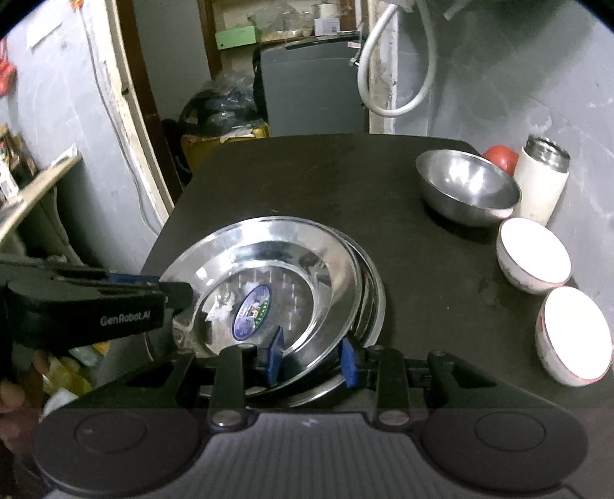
- Is the round steel bowl @ (466, 188) less than 100 millimeters from the camera?
Options: No | Yes
- No
- The shiny round stainless-steel plate @ (269, 276): less than 110 millimeters from camera?
Options: No | Yes
- No
- what is distance of the oval blue-and-purple sticker @ (251, 313) to the camera
Options: 94 millimeters | 46 millimeters | 189 millimeters | 382 millimeters
- 189 millimeters
- ok so pixel (133, 193) and pixel (392, 400), which one is further away from the camera in this shot
Options: pixel (133, 193) | pixel (392, 400)
- pixel (133, 193)
- Compute the depth of pixel (157, 41) in camera coordinates.
Options: 2025 millimeters | 1227 millimeters | 3342 millimeters
- 1227 millimeters
- Is it pixel (389, 78) or pixel (475, 249) that's closer to the camera?
Options: pixel (389, 78) | pixel (475, 249)
- pixel (475, 249)
